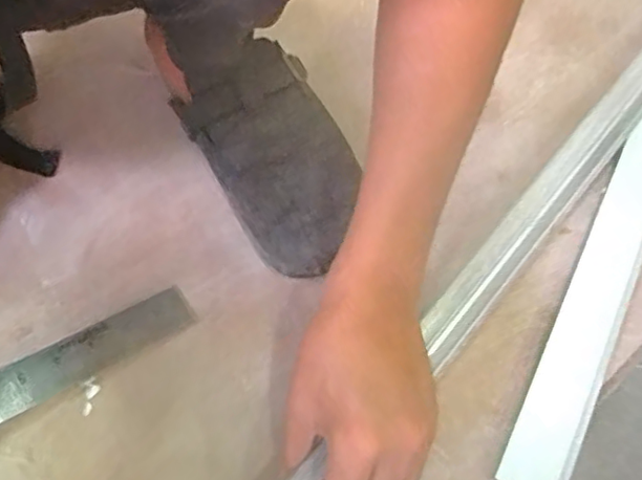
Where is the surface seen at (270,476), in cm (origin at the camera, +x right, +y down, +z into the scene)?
(-3.5, 16.2, 43.1)

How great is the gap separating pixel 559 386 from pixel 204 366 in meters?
0.255

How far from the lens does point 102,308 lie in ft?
1.579

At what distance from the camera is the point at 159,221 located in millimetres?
513

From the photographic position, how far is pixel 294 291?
1.586 ft

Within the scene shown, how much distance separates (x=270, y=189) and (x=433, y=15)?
0.682 feet

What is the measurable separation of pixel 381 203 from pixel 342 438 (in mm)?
124

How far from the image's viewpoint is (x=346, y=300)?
0.344 meters

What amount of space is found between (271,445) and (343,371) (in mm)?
141

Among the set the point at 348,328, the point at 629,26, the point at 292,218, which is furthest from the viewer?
the point at 629,26

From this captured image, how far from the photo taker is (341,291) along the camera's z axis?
34.6 centimetres

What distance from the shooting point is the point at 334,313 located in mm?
343

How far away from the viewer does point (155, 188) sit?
1.723ft

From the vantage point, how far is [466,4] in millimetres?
303

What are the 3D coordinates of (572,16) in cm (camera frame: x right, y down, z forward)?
(25.0, -22.3, 60.0)

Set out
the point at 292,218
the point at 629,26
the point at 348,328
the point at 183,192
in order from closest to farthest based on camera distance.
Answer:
the point at 348,328 < the point at 292,218 < the point at 183,192 < the point at 629,26

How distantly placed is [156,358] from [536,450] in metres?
0.275

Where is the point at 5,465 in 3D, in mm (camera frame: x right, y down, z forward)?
(-219, 157, 437)

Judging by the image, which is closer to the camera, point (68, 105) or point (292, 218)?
point (292, 218)

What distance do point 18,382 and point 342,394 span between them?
0.248 metres

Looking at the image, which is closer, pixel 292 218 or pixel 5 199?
pixel 292 218

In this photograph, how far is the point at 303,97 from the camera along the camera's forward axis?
1.639 feet

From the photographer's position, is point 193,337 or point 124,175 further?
point 124,175
